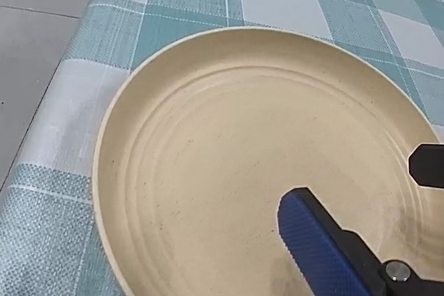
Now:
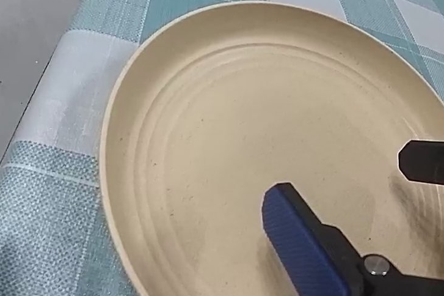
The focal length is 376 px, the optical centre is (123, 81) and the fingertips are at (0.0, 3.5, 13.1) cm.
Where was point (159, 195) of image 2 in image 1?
[149, 211]
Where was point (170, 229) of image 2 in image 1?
[160, 242]
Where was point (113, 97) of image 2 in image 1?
[105, 123]
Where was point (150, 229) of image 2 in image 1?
[140, 242]
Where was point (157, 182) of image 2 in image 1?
[147, 199]
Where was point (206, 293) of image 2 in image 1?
out of view
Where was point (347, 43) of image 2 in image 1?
[332, 63]
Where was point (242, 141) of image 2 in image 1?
[229, 159]
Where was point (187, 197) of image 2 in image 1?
[175, 212]
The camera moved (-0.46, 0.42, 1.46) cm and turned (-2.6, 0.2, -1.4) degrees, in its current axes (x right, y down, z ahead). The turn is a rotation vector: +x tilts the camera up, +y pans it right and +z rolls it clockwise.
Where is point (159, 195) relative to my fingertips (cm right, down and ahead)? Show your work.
In image 1: (149, 211)
Lens distortion: small
Corrected for the turn = (149, 211) rotated by (2.6, -0.2, 1.4) degrees = (144, 193)
Parallax in x = 144 - 159 = -15 px
Pixels from centre = 144 - 123 = 21 px
Depth = (focal length * move right - pixels from centre * move ahead) / parallax = (376 * (-0.46) - 21 * 1.46) / (-15) = (-172.96 - 30.66) / (-15) = -203.62 / (-15) = 13.6 cm
Right of the camera ≈ 1.3 cm
Down from the camera ≈ 4.3 cm
Offset = (right, down, depth) - fingertips = (1.3, 4.3, 13.6) - (0.0, 3.5, 13.1) = (1.3, 0.8, 0.5) cm
Is that point where the fingertips would close? yes
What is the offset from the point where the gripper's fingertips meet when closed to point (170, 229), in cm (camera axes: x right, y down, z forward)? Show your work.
In image 1: (160, 242)
Lens distortion: significant, but it mostly cancels in the depth
Corrected for the turn = (160, 242) rotated by (2.6, -0.2, 1.4) degrees = (154, 223)
Parallax in x = 154 - 170 = -16 px
Pixels from centre = 154 - 123 = 31 px
Depth = (focal length * move right - pixels from centre * move ahead) / parallax = (376 * (-0.46) - 31 * 1.46) / (-16) = (-172.96 - 45.26) / (-16) = -218.22 / (-16) = 13.6 cm
Right of the camera ≈ 1.8 cm
Down from the camera ≈ 5.7 cm
Offset = (right, down, depth) - fingertips = (1.8, 5.7, 13.6) - (0.0, 3.5, 13.1) = (1.8, 2.2, 0.5) cm
Is that point where the fingertips would close? no
